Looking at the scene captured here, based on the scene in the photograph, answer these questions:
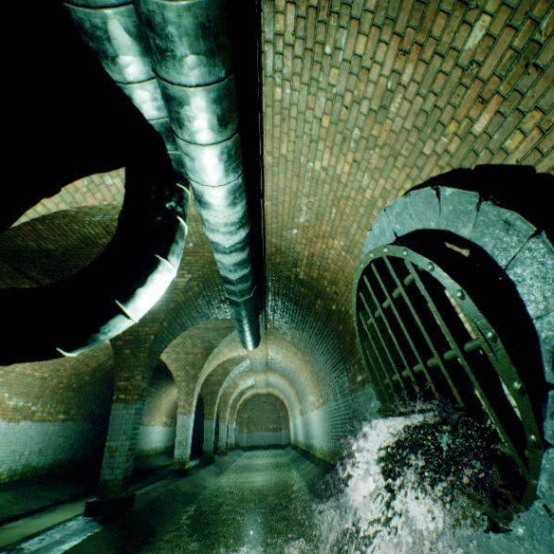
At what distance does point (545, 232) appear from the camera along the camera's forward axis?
166 cm

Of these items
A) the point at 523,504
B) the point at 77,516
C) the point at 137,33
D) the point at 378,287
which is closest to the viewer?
the point at 523,504

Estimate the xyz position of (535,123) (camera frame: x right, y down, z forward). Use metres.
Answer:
(1.63, -0.97, 1.85)

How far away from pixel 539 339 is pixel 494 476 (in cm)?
146

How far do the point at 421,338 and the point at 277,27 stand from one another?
3147 millimetres

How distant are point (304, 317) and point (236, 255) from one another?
434 centimetres

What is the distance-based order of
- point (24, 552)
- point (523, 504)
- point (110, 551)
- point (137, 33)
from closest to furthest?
point (523, 504)
point (137, 33)
point (24, 552)
point (110, 551)

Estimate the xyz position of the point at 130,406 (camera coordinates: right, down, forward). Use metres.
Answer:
(-2.98, 2.63, 6.32)

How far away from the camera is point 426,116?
99.2 inches

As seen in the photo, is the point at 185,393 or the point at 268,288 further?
the point at 185,393

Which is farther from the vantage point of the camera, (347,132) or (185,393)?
(185,393)

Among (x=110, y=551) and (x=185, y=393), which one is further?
(x=185, y=393)

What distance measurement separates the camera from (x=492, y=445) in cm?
226

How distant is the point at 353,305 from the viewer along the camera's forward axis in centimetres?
402

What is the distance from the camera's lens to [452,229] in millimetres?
2378

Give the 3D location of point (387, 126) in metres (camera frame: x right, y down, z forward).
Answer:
(1.07, -1.45, 2.87)

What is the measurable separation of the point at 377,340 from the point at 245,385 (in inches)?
755

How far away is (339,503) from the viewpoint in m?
6.11

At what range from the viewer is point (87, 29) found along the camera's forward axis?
2.18m

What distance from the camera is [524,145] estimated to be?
6.41 ft

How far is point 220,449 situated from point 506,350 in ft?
67.8

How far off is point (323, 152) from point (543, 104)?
2145 millimetres

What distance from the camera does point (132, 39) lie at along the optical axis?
225 centimetres
